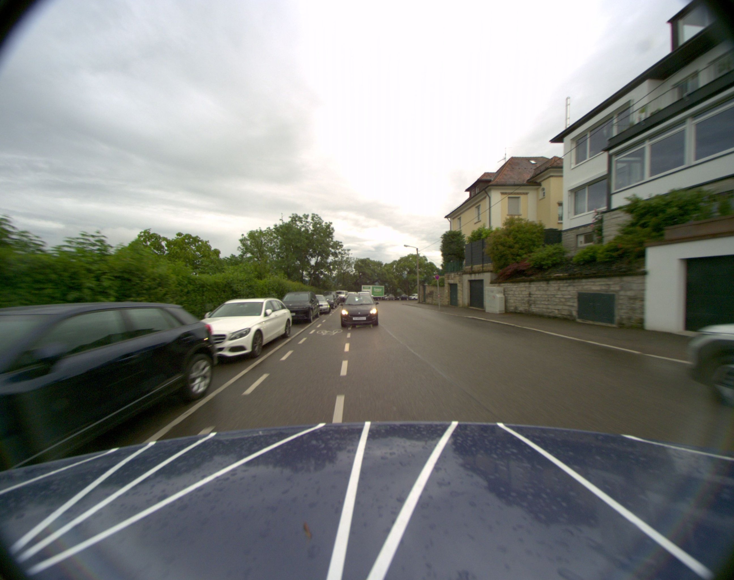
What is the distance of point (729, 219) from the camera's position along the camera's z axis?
6.81 metres

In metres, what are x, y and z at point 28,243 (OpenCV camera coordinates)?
(-7.81, -1.14, 5.91)

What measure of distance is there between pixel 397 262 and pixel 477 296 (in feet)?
182

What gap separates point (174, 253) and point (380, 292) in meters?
42.4

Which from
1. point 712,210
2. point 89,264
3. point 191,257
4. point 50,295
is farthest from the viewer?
point 191,257

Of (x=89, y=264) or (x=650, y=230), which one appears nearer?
(x=89, y=264)

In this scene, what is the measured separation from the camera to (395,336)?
30.0 feet

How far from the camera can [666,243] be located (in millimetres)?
7791

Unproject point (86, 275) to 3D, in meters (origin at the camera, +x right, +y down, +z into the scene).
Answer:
(-7.03, -0.43, 6.43)

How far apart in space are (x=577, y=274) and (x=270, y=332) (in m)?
12.3

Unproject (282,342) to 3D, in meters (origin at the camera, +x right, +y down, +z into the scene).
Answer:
(-3.01, 1.73, 9.04)

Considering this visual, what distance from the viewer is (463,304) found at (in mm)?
21933

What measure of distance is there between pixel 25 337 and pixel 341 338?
24.6 ft

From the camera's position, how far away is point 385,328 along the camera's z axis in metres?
11.2

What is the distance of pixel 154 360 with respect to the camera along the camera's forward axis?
3.15m

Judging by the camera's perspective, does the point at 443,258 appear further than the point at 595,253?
Yes

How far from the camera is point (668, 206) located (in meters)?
8.59

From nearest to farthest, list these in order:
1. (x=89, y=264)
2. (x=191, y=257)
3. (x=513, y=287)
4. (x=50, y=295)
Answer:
1. (x=50, y=295)
2. (x=89, y=264)
3. (x=513, y=287)
4. (x=191, y=257)

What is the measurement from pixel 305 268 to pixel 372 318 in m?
27.9

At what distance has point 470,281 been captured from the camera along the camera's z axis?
2091 centimetres

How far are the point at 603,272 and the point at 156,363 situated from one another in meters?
13.3

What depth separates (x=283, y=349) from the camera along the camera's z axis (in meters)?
7.80

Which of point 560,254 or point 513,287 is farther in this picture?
point 513,287
